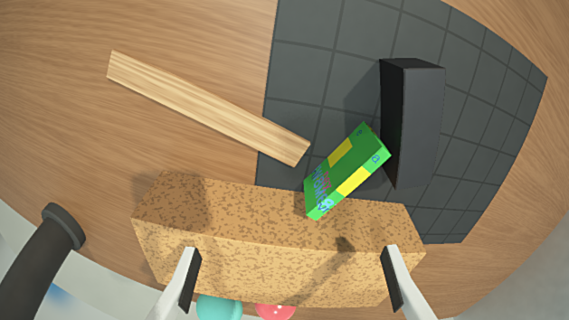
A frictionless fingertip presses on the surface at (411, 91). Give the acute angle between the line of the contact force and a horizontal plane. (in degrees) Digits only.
90
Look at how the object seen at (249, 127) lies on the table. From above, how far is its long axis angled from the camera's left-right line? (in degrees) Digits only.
29
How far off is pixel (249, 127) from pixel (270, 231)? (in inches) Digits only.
3.0
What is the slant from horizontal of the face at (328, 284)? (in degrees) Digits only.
0
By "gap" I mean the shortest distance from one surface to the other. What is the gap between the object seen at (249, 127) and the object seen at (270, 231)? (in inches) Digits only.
1.0
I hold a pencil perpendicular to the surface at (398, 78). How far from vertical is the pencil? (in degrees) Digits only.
90
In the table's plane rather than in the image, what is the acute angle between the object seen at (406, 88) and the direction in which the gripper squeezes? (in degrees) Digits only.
82
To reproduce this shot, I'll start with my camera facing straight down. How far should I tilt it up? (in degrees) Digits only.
31
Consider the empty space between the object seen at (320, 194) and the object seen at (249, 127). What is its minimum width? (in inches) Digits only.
0.6
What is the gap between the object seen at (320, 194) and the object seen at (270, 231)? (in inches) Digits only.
0.3
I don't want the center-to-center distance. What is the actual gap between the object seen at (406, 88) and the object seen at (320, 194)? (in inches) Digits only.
0.3
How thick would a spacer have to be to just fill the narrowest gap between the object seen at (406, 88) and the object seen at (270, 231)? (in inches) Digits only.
1.6
